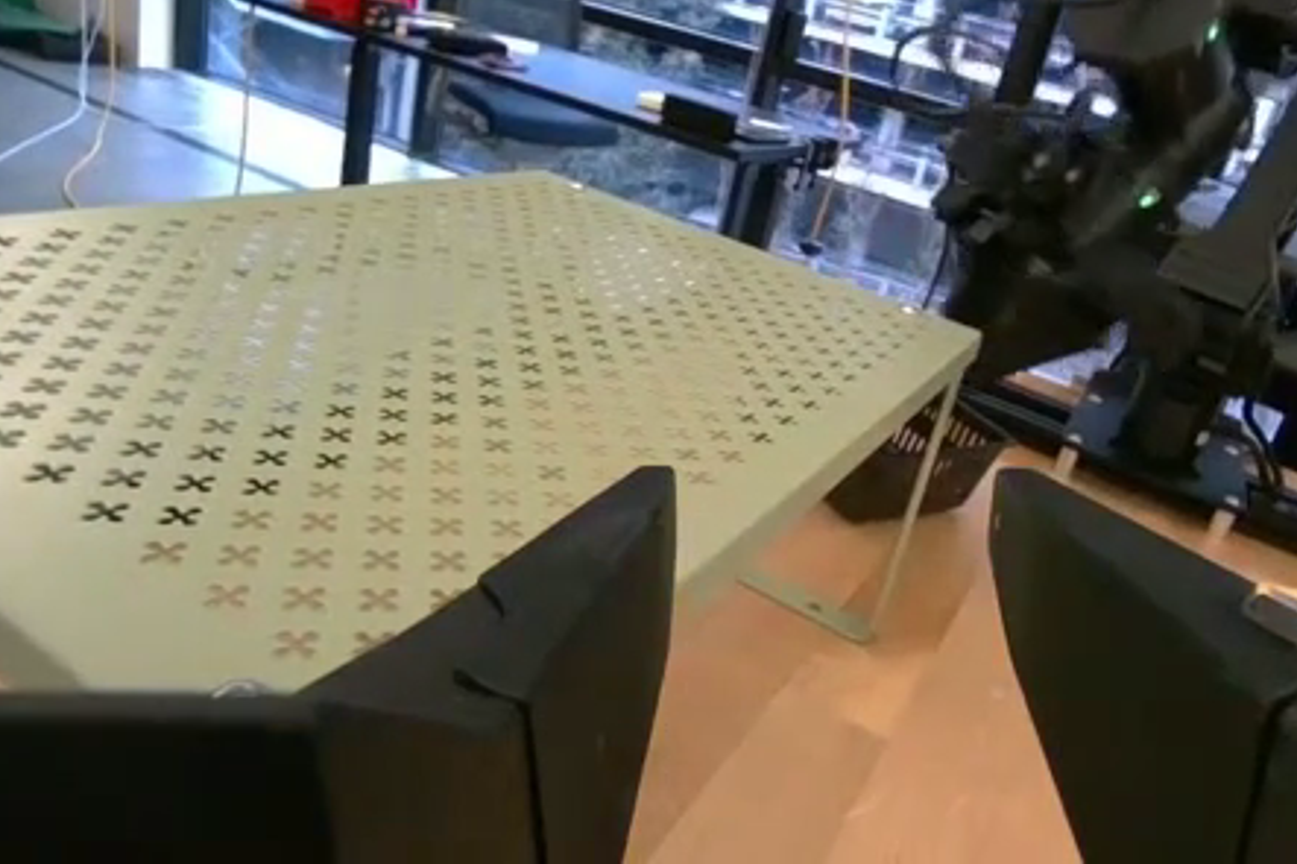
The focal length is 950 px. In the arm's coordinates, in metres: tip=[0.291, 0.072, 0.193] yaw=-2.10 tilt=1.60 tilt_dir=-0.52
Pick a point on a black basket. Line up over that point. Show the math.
Black basket: at (868, 499)
Going straight down, the gripper lands at: (714, 857)
Offset right in the picture ≈ 0.106 m
Offset up in the picture ≈ 0.384 m
Picture right, in the arm's axes = (cos(yaw), sin(yaw)) = (cos(-2.10), sin(-2.10)) = (-0.505, -0.863)
Picture up, in the arm's axes = (-sin(yaw), cos(yaw)) = (0.863, -0.505)
Move = offset right · picture right + offset up · picture up = 0.106 · (-0.505, -0.863) + 0.384 · (0.863, -0.505) = (0.278, -0.285) m
Goal = tip + move = (0.291, 0.072) + (0.278, -0.285) = (0.569, -0.213) m
Distance to move = √(0.278² + (-0.285)²) = 0.398 m
Already lined up (within 0.02 m)? 0.398 ≥ 0.02, so no
